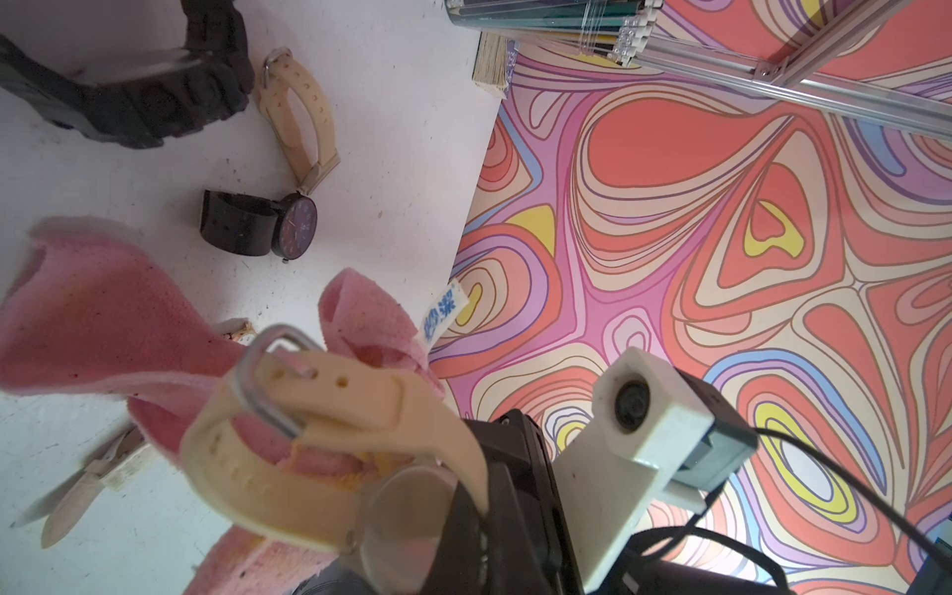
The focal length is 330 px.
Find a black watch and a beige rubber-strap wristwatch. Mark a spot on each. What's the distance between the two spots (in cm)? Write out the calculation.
Black watch: at (249, 226), depth ≈ 17.0 cm
Beige rubber-strap wristwatch: at (285, 77), depth ≈ 16.9 cm
Difference across the image ≈ 7.3 cm
Depth difference = 17.0 - 16.9 = 0.1 cm
Total distance = sqrt(difference across the image^2 + depth difference^2) = sqrt(7.3^2 + 0.1^2) = 7.3 cm
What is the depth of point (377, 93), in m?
0.270
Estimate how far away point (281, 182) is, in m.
0.209
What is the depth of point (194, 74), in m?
0.106
